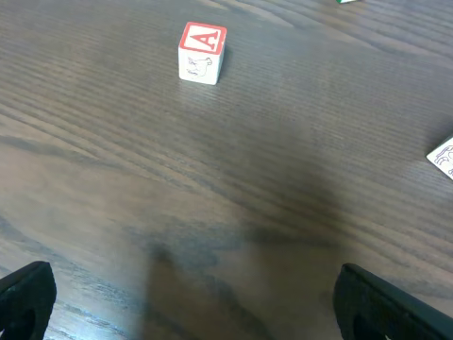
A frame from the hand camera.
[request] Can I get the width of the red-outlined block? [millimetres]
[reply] From the image, the width of the red-outlined block is estimated at 30 mm.
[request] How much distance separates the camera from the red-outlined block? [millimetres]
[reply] Measured from the camera, the red-outlined block is 220 mm away.
